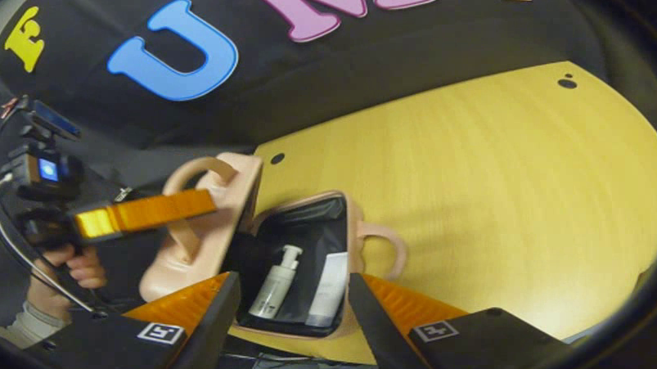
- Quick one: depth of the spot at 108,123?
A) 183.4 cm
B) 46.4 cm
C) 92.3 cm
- B)
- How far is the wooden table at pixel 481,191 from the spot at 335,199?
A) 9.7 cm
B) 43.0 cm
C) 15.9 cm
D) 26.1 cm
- D)
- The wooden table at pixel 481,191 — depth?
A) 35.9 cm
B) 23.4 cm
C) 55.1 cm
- A)
